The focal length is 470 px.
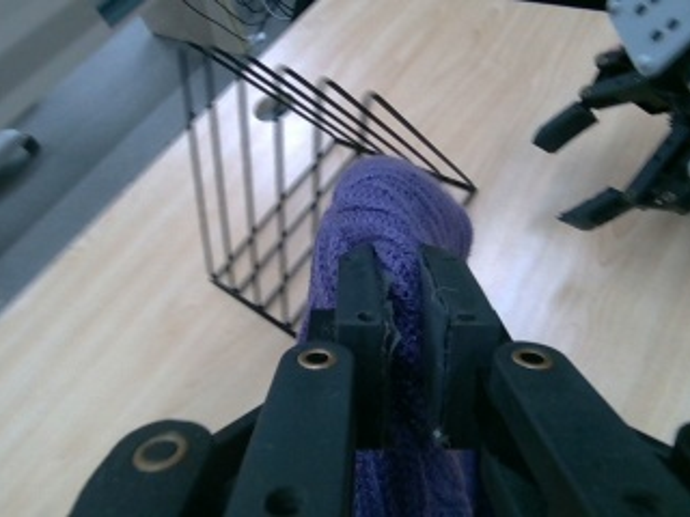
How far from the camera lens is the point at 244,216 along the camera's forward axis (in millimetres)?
456

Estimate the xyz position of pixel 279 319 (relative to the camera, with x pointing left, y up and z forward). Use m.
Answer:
(0.054, -0.050, 0.385)

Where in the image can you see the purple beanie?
(399, 212)

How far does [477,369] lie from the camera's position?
78mm

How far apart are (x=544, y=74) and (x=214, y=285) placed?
0.38 meters

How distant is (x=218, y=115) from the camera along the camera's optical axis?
55.2 cm

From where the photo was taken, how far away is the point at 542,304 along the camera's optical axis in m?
0.34

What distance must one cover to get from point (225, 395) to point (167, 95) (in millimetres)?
1532

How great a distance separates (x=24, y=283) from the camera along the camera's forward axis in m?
1.32

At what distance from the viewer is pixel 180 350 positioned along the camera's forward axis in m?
0.39

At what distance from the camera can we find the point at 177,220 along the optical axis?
476 mm

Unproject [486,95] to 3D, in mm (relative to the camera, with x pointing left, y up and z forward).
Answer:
(-140, 162, 463)

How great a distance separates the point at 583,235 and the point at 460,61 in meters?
0.25

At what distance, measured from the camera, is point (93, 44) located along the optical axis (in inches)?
50.53

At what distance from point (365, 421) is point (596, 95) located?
308 millimetres

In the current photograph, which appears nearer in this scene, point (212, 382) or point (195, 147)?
point (212, 382)

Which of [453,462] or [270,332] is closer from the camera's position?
[453,462]

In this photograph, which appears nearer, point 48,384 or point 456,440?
point 456,440
